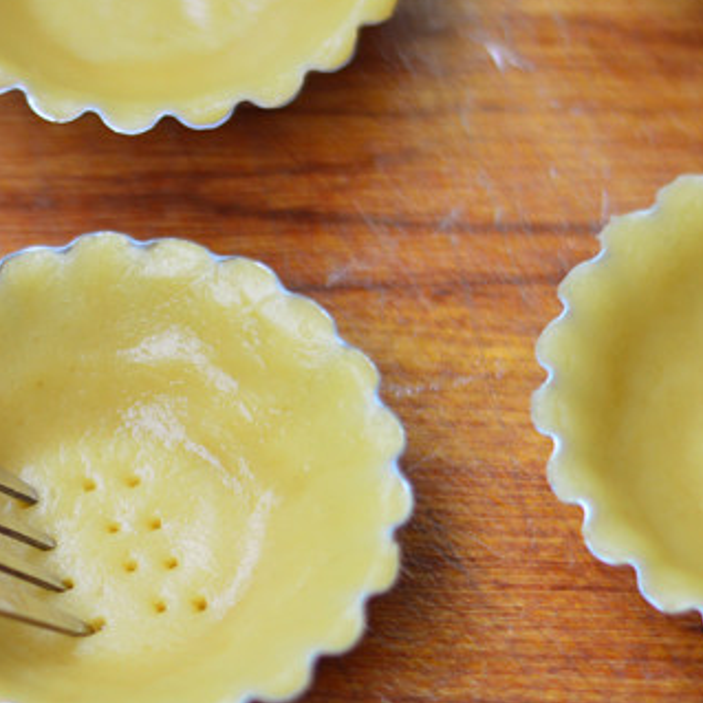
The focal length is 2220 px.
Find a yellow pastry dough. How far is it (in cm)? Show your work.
Pixel: (150, 481)
Edges: (31, 252), (261, 697)
Span in the image = √((261 − 31)² + (697 − 252)²) = 501 px
Real span ≈ 7.0 cm
Depth = focal length × real span / span in the image = 2220 × 7.0 / 501 = 31.0 cm
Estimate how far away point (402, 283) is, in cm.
33.5
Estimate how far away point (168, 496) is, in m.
0.315
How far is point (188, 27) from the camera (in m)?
0.354
